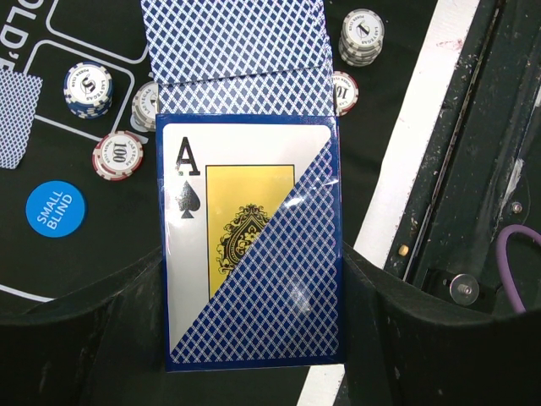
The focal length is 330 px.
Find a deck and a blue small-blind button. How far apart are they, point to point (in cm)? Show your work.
Deck: at (254, 245), depth ≈ 11.5 cm
Blue small-blind button: at (55, 209), depth ≈ 29.1 cm
Difference across the image ≈ 18.7 cm
Depth difference = 29.1 − 11.5 = 17.6 cm
Total distance = √(difference across the image² + depth difference²) = √(18.7² + 17.6²) = 25.7 cm
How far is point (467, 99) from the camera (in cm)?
33.7
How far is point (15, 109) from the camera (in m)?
0.29
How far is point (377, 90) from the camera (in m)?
0.33
